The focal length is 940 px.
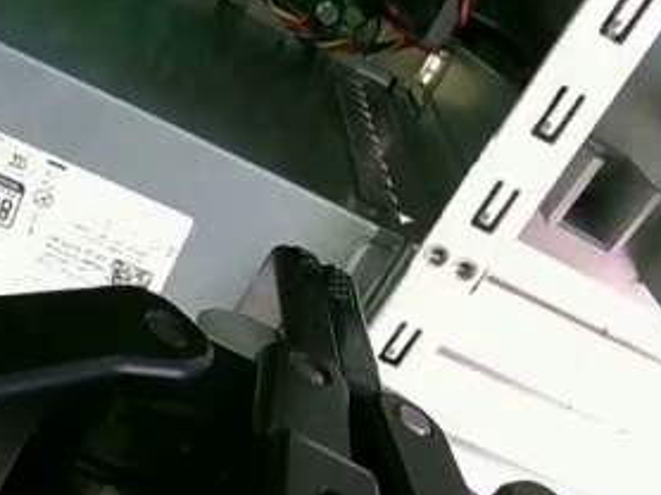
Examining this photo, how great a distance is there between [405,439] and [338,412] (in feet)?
0.04

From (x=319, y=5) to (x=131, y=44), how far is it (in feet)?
0.35

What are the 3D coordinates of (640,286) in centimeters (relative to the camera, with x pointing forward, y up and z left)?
(40.7, -1.7, -12.8)

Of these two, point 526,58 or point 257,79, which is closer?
point 526,58

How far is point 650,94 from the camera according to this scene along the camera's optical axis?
1.214 ft

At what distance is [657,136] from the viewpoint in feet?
1.24

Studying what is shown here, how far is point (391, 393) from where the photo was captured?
0.13m

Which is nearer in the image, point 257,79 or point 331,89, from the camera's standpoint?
point 257,79

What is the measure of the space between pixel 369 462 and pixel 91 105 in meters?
0.12

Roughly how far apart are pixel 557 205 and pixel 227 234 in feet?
0.54

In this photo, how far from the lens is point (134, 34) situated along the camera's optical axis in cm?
25.3

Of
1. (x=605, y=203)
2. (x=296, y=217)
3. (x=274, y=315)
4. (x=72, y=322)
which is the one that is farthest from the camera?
(x=605, y=203)

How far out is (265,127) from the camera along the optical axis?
9.48 inches

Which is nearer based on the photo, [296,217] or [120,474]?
[120,474]

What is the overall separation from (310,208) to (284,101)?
0.07 m

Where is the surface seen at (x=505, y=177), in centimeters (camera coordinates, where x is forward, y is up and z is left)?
(20.0, 1.4, -3.5)

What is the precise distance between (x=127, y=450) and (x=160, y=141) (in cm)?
11.2

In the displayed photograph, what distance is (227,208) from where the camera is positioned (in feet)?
0.70

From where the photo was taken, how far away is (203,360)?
111mm

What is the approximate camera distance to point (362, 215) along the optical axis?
21.9 cm

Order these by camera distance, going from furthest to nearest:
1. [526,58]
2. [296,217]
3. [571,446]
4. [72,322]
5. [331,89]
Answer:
1. [571,446]
2. [331,89]
3. [296,217]
4. [526,58]
5. [72,322]

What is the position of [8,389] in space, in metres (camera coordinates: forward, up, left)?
(0.090, -0.014, 0.032)

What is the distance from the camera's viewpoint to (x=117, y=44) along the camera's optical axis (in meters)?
0.24
